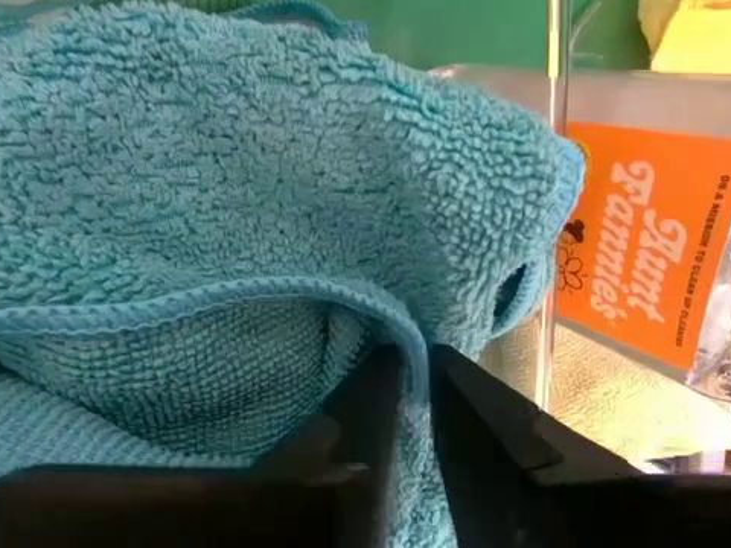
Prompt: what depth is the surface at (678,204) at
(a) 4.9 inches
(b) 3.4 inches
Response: a

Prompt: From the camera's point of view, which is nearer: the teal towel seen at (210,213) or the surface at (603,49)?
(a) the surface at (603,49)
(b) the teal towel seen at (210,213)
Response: b

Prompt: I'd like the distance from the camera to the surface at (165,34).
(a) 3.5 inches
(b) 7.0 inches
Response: a

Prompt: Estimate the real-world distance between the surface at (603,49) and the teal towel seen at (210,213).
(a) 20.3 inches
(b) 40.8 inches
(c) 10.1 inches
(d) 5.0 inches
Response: c

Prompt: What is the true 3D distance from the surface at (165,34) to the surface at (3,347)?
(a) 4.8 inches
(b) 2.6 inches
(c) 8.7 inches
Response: b

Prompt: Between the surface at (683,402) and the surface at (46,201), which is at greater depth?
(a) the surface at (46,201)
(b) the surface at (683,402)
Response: b

